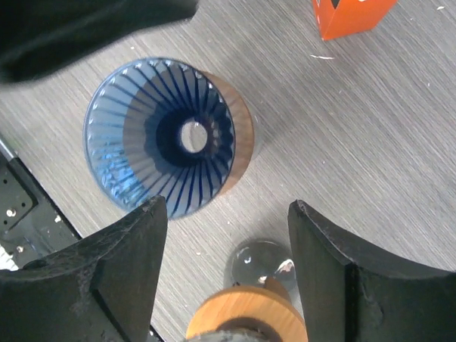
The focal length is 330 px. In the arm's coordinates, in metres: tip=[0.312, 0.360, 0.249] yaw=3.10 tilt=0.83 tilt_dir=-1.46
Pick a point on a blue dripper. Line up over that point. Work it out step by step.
Blue dripper: at (144, 130)
Going straight down, the gripper lands at: (264, 168)
Error right in the image: about -0.073 m
Error up in the image: about 0.037 m
Image right, in the arm's axes = (cos(yaw), sin(yaw)) = (cos(3.10), sin(3.10)) = (-0.999, 0.042)
Image up, in the arm's axes = (-sin(yaw), cos(yaw)) = (-0.042, -0.999)
Move = error right * image right + error up * image up = -0.073 * (-0.999, 0.042) + 0.037 * (-0.042, -0.999) = (0.071, -0.040) m
Target = tip + move = (0.312, 0.360) + (0.071, -0.040) = (0.383, 0.320) m
Distance to move = sqrt(0.071^2 + (-0.040)^2) = 0.081 m
Already lined up (within 0.02 m)? 0.081 >= 0.02, so no
